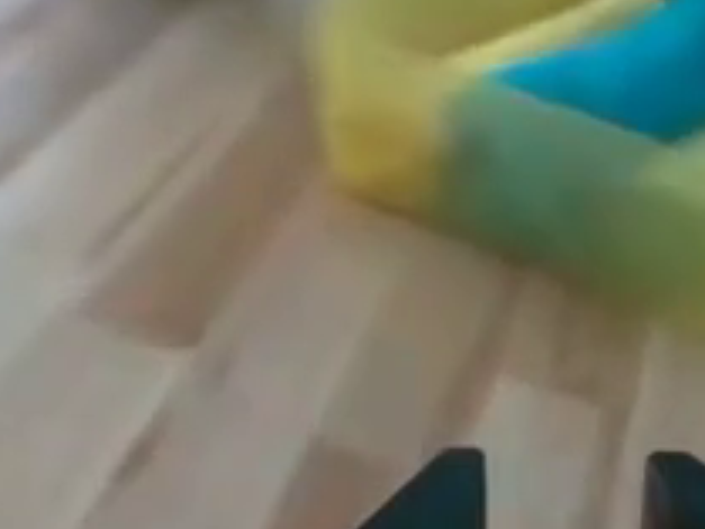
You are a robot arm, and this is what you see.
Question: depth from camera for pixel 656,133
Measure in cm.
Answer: 36.6 cm

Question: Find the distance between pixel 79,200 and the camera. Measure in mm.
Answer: 367 mm

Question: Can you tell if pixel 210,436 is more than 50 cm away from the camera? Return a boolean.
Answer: False

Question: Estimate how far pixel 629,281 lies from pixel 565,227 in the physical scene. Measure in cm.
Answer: 2.8 cm

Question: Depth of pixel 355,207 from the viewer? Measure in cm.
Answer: 38.0 cm

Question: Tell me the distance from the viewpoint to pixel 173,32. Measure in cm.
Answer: 45.6 cm

